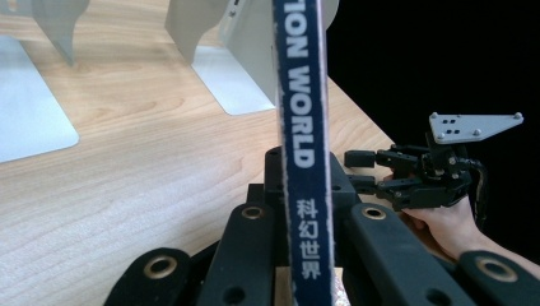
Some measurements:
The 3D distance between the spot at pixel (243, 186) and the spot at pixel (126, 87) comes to 6.2 inches.
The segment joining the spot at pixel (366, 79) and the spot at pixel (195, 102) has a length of 35.9 inches.
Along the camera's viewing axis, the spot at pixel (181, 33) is 12.7 inches out.
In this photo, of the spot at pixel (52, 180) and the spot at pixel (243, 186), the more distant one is the spot at pixel (243, 186).
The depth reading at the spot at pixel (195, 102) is 12.5 inches.
